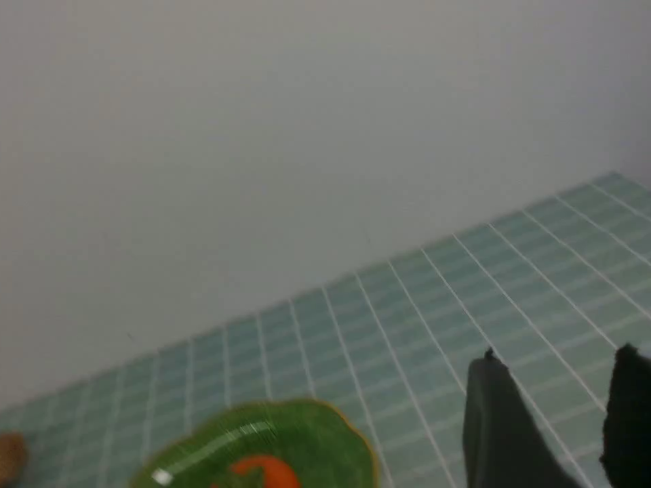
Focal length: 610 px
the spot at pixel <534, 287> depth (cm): 67.7
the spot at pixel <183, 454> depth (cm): 59.7
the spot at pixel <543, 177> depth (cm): 79.5
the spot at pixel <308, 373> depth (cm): 68.5
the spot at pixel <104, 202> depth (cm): 68.6
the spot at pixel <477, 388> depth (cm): 10.0
